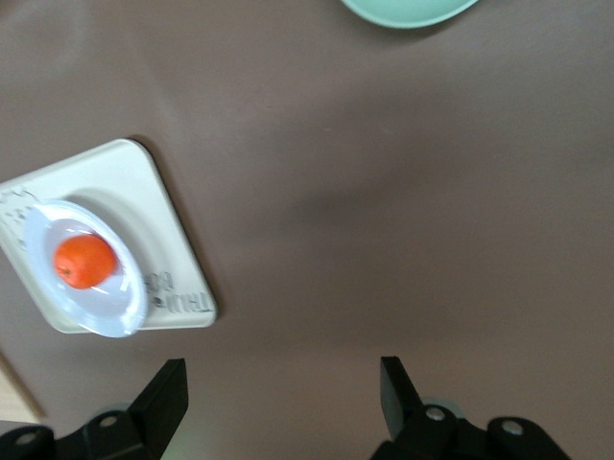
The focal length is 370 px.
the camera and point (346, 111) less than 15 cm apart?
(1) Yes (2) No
2
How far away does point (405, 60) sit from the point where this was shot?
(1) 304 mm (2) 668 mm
1
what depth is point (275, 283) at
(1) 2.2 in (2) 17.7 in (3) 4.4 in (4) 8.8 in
2
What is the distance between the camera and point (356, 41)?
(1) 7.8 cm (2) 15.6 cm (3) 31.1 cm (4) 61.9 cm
3
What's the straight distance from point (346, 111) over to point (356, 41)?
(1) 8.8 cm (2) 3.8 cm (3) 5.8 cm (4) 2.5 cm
3
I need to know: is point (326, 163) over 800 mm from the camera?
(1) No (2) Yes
1
